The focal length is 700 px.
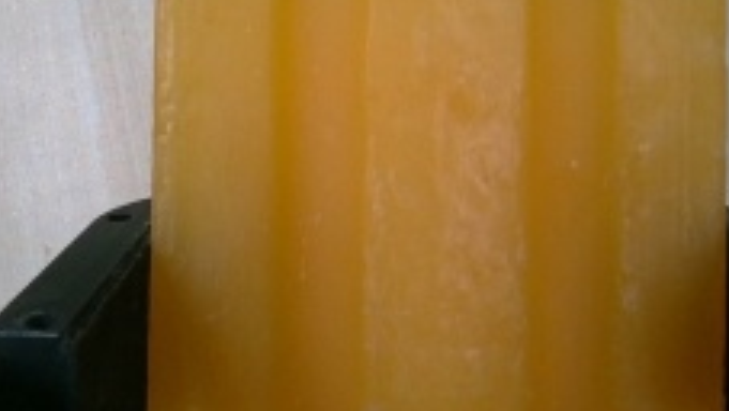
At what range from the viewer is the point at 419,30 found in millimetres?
77

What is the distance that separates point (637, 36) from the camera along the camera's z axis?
78mm

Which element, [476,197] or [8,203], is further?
[8,203]

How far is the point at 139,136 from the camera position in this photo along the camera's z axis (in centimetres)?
16.8

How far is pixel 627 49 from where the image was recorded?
0.255 feet

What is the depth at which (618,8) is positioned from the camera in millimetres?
78

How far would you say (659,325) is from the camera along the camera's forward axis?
0.257ft

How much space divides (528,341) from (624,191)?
0.020m

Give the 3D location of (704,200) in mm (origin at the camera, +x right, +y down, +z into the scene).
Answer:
(38, -1, 79)

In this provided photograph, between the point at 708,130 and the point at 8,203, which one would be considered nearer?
the point at 708,130

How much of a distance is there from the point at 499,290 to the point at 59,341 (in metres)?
0.045

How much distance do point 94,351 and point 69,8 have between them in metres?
0.125

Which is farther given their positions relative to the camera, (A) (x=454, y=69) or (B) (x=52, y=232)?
(B) (x=52, y=232)

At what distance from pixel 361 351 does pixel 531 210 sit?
0.080 ft

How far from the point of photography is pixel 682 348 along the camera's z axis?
0.079 metres

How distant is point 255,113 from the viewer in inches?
3.07

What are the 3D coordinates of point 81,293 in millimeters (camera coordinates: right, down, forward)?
(-29, 9, 71)

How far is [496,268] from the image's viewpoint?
7.7 centimetres

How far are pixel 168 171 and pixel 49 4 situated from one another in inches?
4.45

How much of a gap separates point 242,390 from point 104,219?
0.095 feet

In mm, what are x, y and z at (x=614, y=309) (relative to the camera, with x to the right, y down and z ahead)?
(28, 12, 78)
